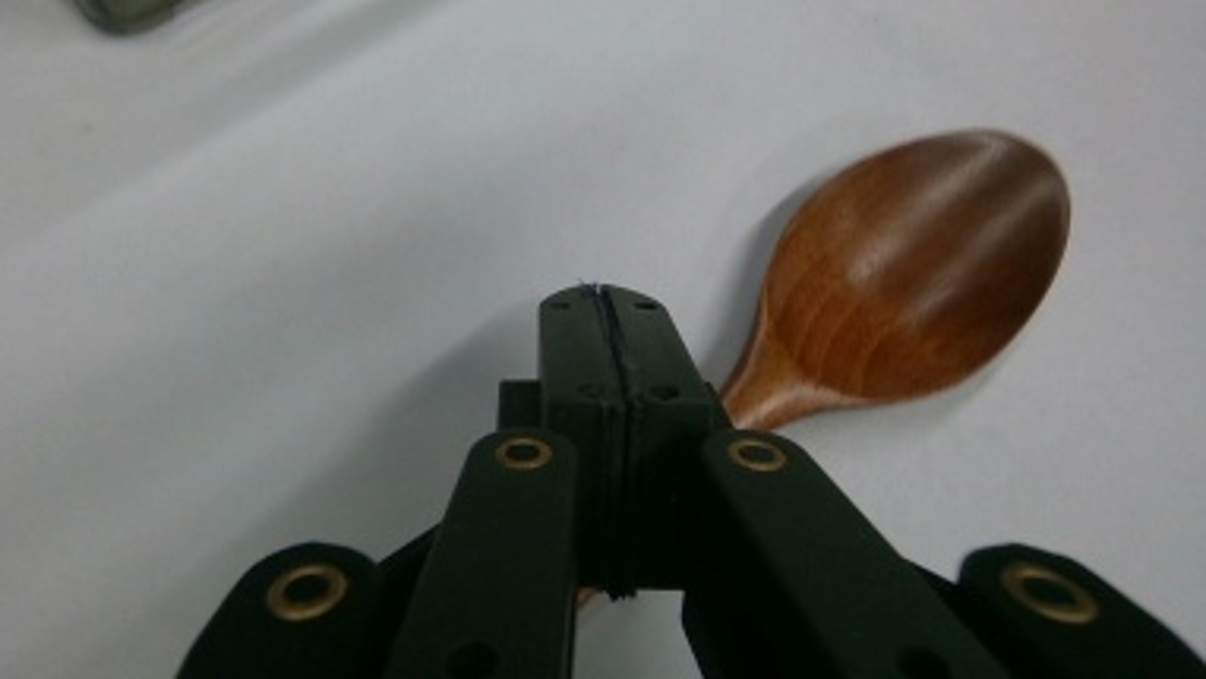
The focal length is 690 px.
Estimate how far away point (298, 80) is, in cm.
14.5
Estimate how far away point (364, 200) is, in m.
0.135
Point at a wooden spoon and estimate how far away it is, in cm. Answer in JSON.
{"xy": [901, 279], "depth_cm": 11.4}
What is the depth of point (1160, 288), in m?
0.140
